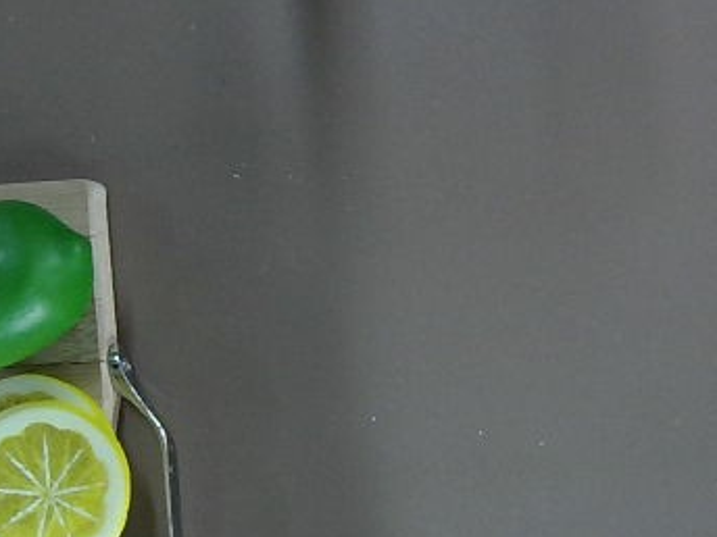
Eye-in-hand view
range to the point at [124, 32]	35.7 cm.
the point at [347, 456] to the point at [576, 28] dist	17.5 cm.
the point at [171, 46] depth estimate	35.6 cm.
the point at [682, 115] camera range	33.9 cm.
depth to the point at [328, 86]	35.1 cm.
the point at [576, 28] z distance from camera	34.2 cm.
